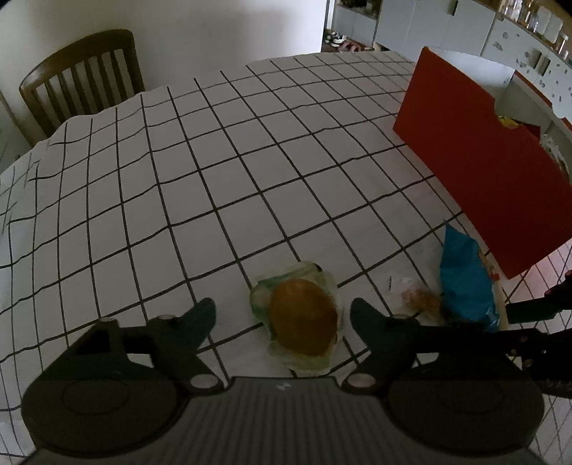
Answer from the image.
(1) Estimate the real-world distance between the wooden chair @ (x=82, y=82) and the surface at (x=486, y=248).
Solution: 1071 millimetres
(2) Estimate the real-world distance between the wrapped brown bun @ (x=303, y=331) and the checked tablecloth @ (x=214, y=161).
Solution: 166 millimetres
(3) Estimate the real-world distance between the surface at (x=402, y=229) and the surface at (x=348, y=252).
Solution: 53 millimetres
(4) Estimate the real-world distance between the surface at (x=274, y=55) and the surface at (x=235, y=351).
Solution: 1138 millimetres
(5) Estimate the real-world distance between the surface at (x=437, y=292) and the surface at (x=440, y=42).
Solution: 2141 millimetres
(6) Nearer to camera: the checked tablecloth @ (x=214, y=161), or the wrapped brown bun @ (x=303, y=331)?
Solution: the wrapped brown bun
